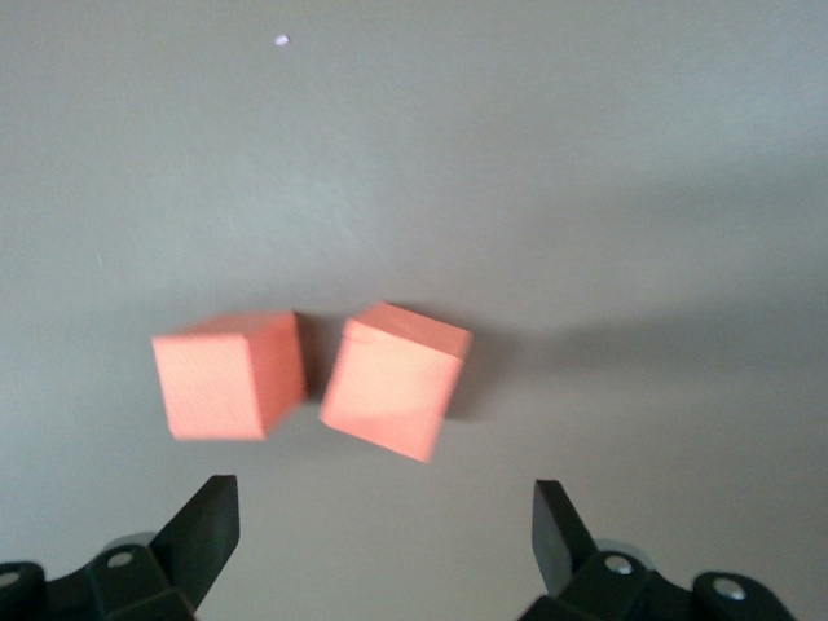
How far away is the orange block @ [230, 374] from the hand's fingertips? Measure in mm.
roughly 148mm
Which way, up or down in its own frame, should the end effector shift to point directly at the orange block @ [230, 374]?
up
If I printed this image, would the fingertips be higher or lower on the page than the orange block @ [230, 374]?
lower
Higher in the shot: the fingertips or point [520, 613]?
the fingertips
